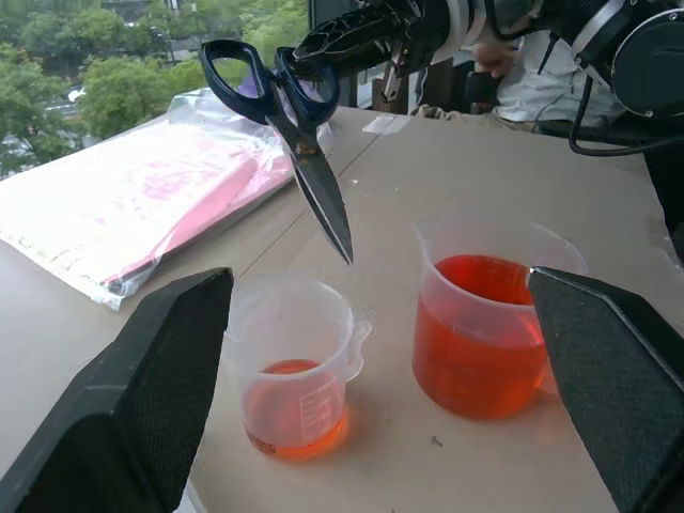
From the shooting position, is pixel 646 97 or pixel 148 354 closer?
pixel 148 354

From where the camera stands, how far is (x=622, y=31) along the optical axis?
27.7 centimetres

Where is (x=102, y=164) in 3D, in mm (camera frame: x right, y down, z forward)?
(-338, -119, 570)

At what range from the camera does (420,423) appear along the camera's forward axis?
280 mm

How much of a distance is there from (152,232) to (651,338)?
45.2cm

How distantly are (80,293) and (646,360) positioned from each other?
43.5cm

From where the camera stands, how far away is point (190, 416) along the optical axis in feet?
0.24

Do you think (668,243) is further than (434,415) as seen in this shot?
Yes

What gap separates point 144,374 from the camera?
2.38 inches

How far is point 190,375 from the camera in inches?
2.90

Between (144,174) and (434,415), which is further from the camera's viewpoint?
(144,174)

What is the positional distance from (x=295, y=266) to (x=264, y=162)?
0.642 feet

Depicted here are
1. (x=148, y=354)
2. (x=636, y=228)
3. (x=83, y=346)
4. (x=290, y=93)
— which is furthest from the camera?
(x=636, y=228)

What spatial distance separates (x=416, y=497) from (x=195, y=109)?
589mm

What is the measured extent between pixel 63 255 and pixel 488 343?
0.39m

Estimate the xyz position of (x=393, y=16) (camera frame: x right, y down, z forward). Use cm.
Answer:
(2.8, -14.6, 26.1)

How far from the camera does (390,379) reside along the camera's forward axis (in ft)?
1.02

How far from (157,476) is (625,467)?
0.242ft

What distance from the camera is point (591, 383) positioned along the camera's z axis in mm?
76

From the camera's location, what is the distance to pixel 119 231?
0.44 m

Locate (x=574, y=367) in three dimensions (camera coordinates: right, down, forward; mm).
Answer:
(44, 23, 82)

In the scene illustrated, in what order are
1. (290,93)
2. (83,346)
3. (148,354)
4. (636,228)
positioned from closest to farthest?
(148,354), (290,93), (83,346), (636,228)

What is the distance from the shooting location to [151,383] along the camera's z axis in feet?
0.20
